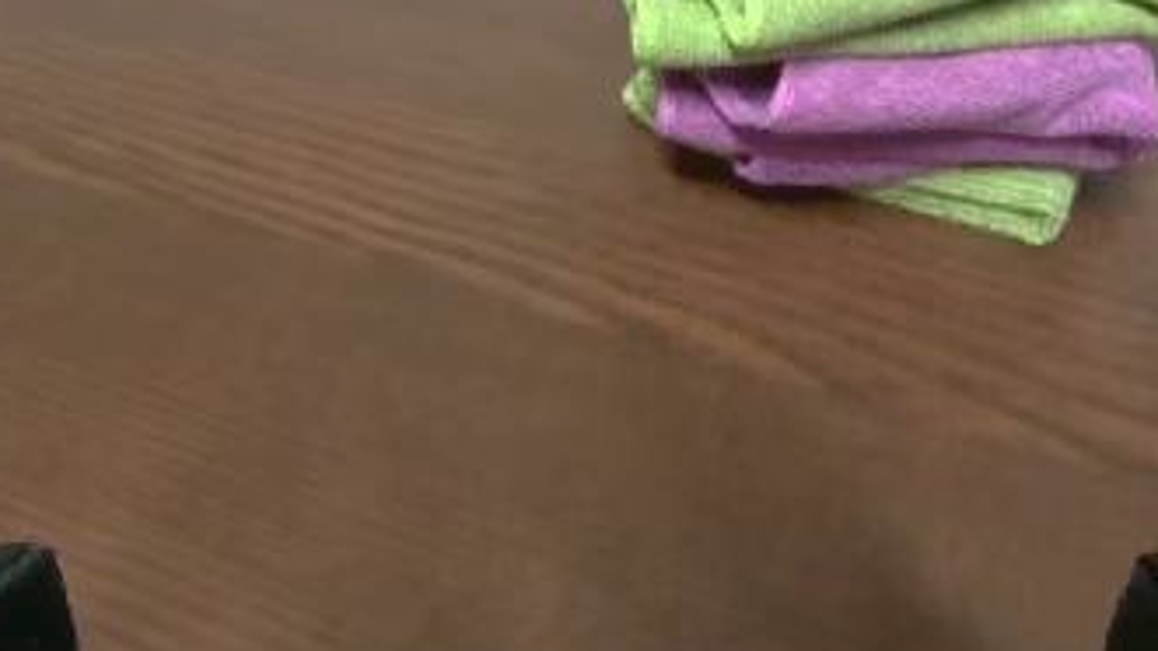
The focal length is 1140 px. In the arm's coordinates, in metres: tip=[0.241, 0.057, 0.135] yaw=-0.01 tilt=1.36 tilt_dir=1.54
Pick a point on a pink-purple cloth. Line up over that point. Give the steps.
Pink-purple cloth: at (823, 120)
Where the gripper would land: below the image
Error right in the image: about 0.077 m
Error up in the image: about 0.215 m
Image right, in the arm's axes = (cos(yaw), sin(yaw)) = (cos(-0.01), sin(-0.01)) = (1.000, -0.010)
Image up, in the arm's axes = (-sin(yaw), cos(yaw)) = (0.010, 1.000)
Move = error right * image right + error up * image up = 0.077 * (1.000, -0.010) + 0.215 * (0.010, 1.000) = (0.079, 0.214) m
Target = tip + move = (0.241, 0.057) + (0.079, 0.214) = (0.320, 0.271) m
Length of the move = sqrt(0.079^2 + 0.214^2) = 0.228 m
Lined up to begin with (within 0.02 m)? 0.228 >= 0.02, so no
